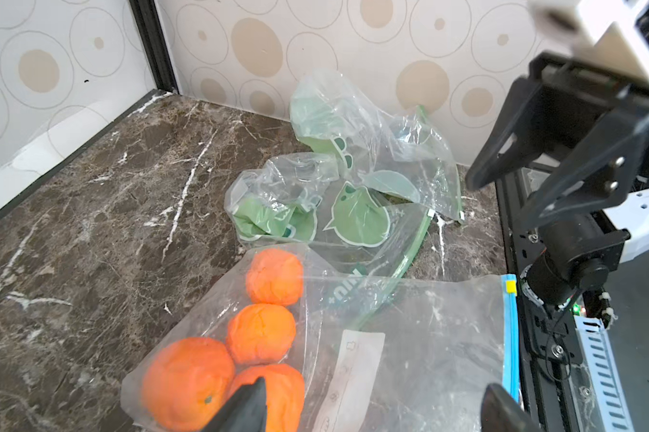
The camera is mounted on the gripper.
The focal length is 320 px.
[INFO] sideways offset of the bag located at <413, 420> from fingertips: Right 4.8 centimetres.
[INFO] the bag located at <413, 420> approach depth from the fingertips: 15.9 centimetres.
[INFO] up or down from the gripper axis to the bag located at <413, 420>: Down.
